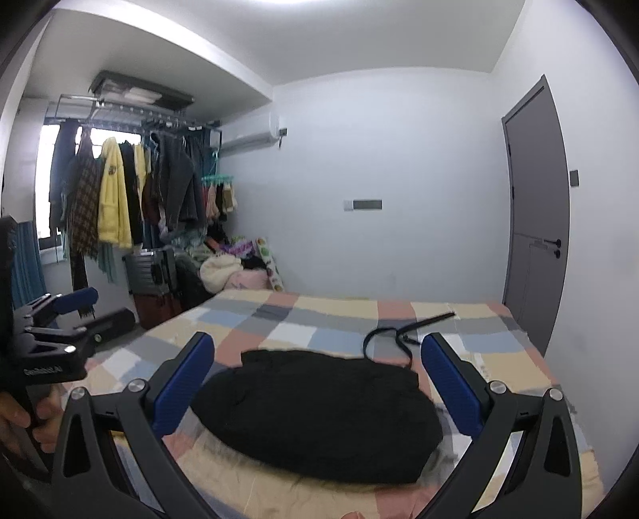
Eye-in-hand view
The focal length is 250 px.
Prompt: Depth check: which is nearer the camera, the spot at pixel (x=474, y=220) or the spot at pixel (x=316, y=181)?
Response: spot at pixel (x=474, y=220)

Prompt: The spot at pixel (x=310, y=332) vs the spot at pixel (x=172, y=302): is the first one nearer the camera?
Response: Yes

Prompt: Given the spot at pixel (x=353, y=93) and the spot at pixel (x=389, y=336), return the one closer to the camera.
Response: spot at pixel (x=389, y=336)

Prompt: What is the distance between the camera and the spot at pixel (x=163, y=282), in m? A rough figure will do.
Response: 1.9

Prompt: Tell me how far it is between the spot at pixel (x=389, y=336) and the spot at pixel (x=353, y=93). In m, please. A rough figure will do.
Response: 2.1

